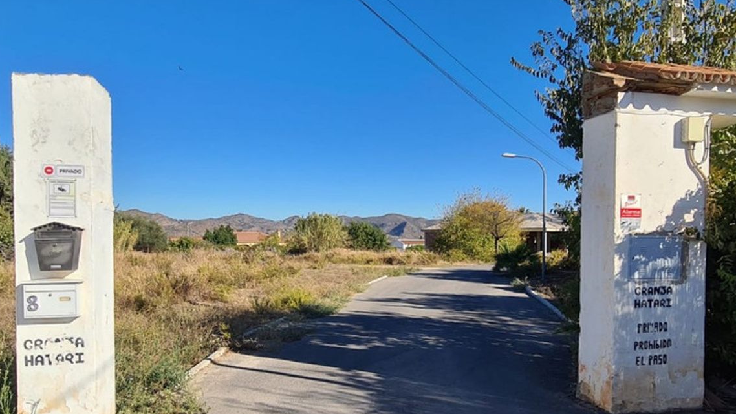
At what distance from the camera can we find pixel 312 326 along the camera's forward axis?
458 inches

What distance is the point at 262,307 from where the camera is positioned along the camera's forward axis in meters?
13.7

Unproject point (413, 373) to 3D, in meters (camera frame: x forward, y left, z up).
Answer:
(7.39, -0.63, -2.31)

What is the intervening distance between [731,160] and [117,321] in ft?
30.7

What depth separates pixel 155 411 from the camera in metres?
5.38

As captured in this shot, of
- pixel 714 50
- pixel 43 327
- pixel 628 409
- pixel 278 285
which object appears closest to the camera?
pixel 43 327

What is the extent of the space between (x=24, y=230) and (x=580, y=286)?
564cm

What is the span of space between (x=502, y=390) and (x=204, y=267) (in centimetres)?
1555

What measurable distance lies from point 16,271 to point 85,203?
0.78 metres

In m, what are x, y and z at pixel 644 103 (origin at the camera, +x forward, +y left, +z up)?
(5.62, -2.79, 1.02)

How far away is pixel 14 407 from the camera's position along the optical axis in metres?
4.61

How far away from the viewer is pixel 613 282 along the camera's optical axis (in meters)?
5.45

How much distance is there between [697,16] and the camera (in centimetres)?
783

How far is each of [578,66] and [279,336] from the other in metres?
6.83

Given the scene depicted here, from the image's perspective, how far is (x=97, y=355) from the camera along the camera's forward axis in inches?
179

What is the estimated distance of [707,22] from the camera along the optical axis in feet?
25.5

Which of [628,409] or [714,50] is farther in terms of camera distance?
[714,50]

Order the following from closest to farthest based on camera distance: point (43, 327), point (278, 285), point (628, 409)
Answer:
point (43, 327), point (628, 409), point (278, 285)

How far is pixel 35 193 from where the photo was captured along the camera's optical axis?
4471 millimetres

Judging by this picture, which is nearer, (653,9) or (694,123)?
(694,123)

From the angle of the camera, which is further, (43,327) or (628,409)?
(628,409)

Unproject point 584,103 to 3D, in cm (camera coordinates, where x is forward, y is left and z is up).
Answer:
(606, -236, 110)

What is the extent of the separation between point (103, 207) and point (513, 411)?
14.6 feet
